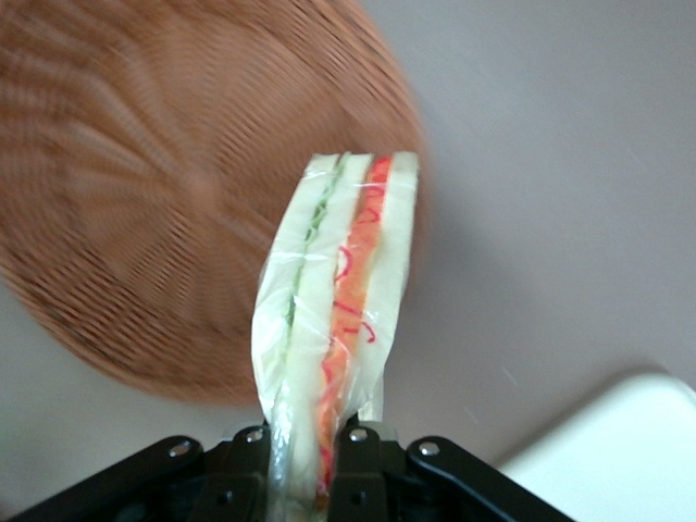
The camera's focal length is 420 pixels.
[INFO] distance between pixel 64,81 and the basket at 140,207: 9 centimeters
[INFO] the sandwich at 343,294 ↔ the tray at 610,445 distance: 31 centimeters
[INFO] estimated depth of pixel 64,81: 28 centimeters
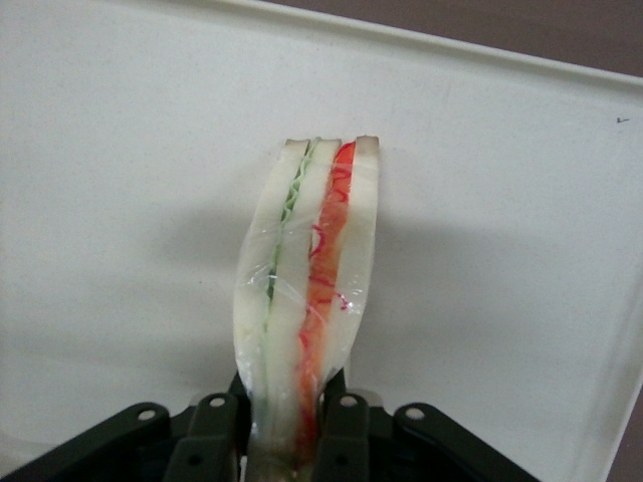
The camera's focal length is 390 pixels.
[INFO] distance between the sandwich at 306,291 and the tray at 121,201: 12 centimeters
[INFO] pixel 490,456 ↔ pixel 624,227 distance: 18 centimeters
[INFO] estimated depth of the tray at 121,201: 19 centimeters
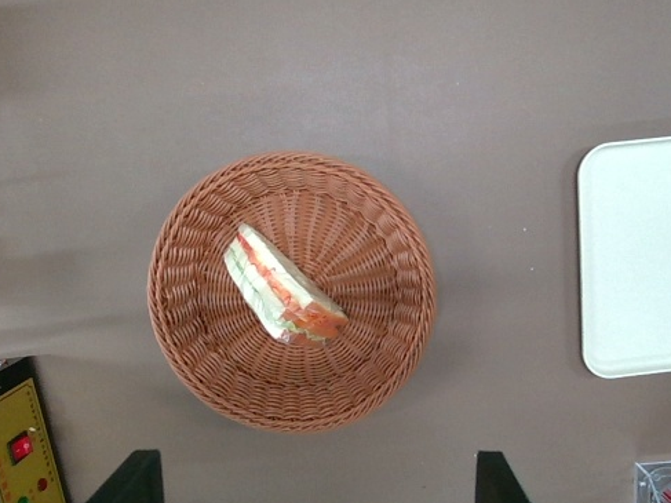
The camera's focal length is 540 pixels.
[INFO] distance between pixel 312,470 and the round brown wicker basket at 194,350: 21 centimeters
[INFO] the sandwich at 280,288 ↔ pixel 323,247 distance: 11 centimeters
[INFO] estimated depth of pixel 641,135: 56 centimeters
